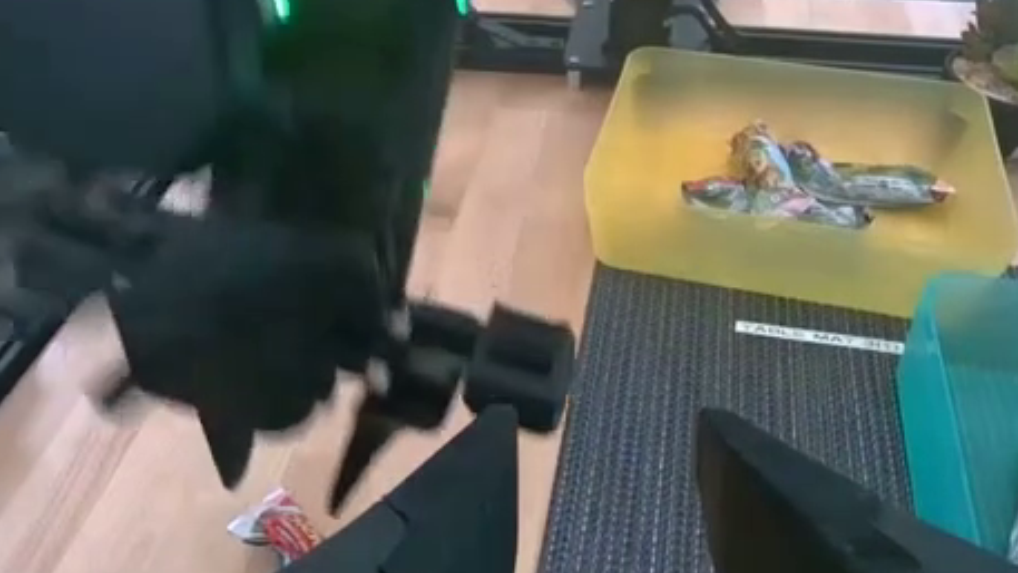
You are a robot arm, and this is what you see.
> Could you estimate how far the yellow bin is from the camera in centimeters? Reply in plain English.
Its depth is about 55.2 cm.
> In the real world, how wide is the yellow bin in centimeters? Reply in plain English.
My estimate is 25.6 cm.
